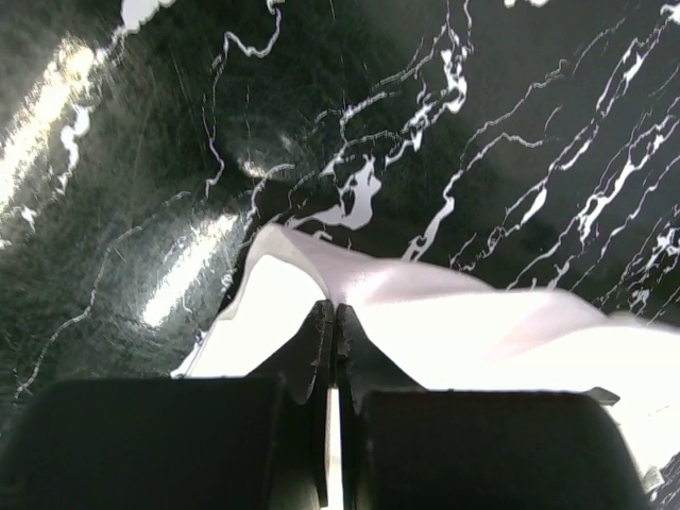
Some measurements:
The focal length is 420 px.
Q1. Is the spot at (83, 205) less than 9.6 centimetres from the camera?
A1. No.

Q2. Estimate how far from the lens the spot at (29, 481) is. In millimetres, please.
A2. Maybe 29 millimetres.

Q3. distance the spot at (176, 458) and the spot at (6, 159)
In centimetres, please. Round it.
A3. 18 centimetres or so.

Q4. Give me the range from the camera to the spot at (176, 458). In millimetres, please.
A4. Somewhere near 30 millimetres.

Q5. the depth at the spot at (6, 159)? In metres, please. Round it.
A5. 0.16 metres.

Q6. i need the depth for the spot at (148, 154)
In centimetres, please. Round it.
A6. Somewhere near 18 centimetres.

